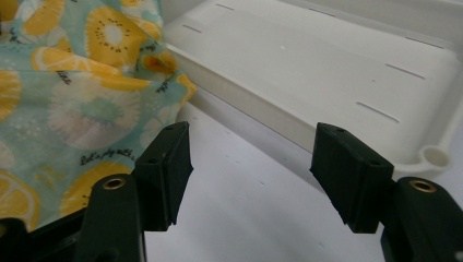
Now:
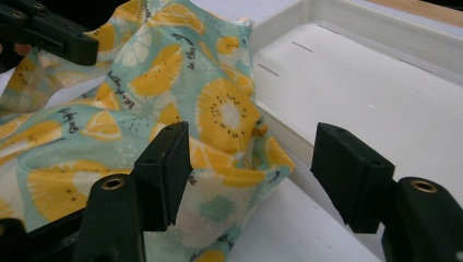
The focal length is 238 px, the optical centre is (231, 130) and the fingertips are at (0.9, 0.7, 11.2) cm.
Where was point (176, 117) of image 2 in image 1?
[68, 48]
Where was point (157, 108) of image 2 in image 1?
[51, 45]
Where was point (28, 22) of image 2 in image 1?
out of view
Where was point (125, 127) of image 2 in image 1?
[6, 49]
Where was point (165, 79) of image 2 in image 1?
[51, 15]
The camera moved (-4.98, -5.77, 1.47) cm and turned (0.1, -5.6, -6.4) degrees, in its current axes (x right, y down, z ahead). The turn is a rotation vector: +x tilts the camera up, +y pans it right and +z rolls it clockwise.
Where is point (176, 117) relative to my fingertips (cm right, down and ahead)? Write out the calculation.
In image 1: (68, 48)
Lens distortion: small
Corrected for the turn = (68, 48) rotated by (-0.1, 5.6, 6.4) degrees = (109, 38)
Disparity in y = 38 - 117 = -79 px
Pixels from centre = 38 - 130 = -92 px
Depth = (focal length * move down - pixels from centre * move ahead) / disparity = (238 * (-5.77) - (-92) * 1.47) / (-79) = (-1373.26 - (-135.24)) / (-79) = -1238.02 / (-79) = 15.7 cm
Right of the camera = (x - centre x) * depth / focal length = (176 - 231) * 15.7 / 238 = -3.6 cm
Down from the camera = (y - centre y) * depth / focal length = (117 - 130) * 15.7 / 238 = -0.9 cm
From the fingertips = (right, down, depth) - fingertips = (-3.6, -0.9, 15.7) - (0.9, 0.7, 11.2) = (-4.5, -1.6, 4.5) cm
Between the fingers? no
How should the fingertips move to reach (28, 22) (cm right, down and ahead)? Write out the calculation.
In image 1: out of view, so can't triangulate
Depth ≈ 16.5 cm
Right of the camera = (x - centre x) * depth / focal length = (28 - 231) * 16.5 / 238 = -14.1 cm
Down from the camera = (y - centre y) * depth / focal length = (22 - 130) * 16.5 / 238 = -7.5 cm
From the fingertips = (right, down, depth) - fingertips = (-14.1, -7.5, 16.5) - (0.9, 0.7, 11.2) = (-15.0, -8.2, 5.3) cm
Between the fingers? no
